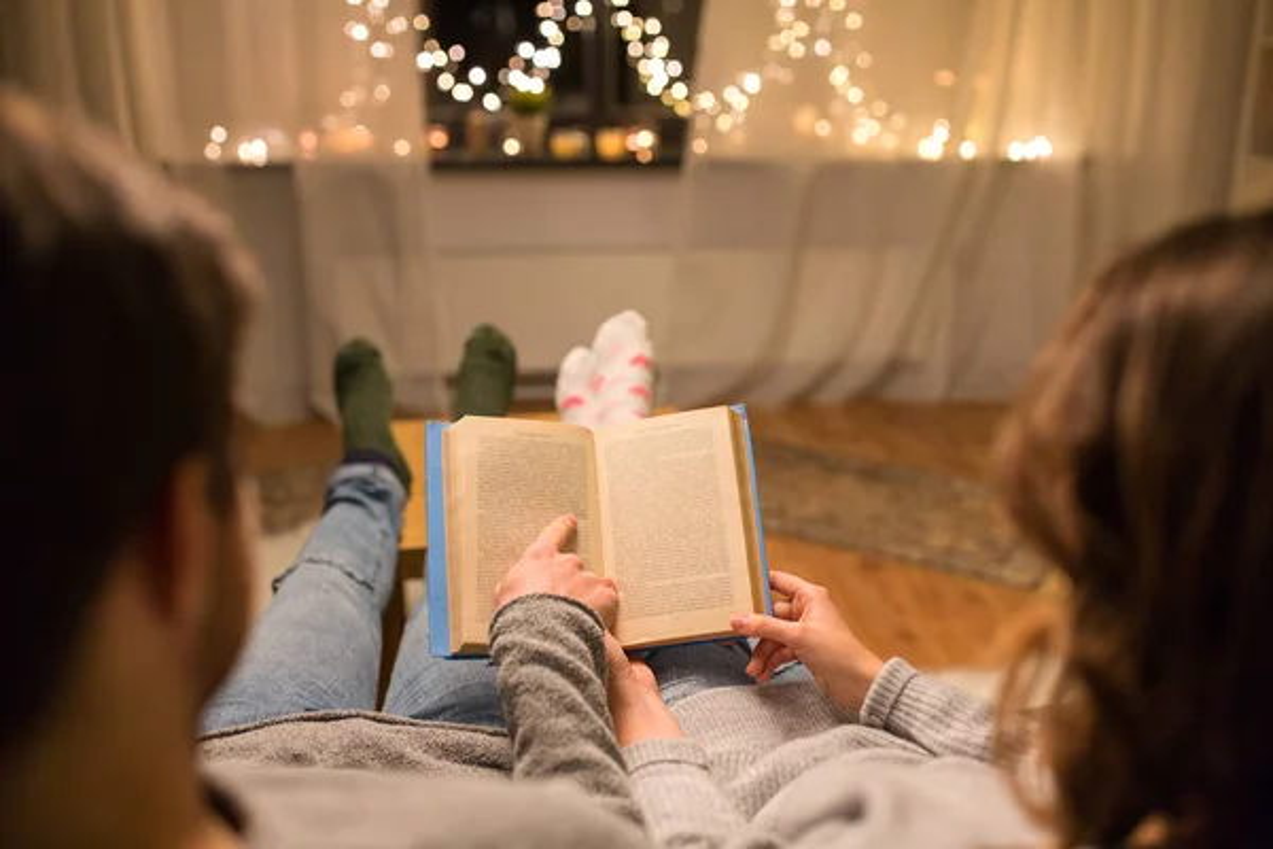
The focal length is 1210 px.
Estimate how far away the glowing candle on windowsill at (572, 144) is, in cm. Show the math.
Opposite edges: (548, 144), (590, 144)
Physical span ≈ 10.0 cm
Apparent span = 590 - 548 = 42 px
Depth = focal length · physical span / apparent span = 1210 · 10.0 / 42 = 288.1 cm
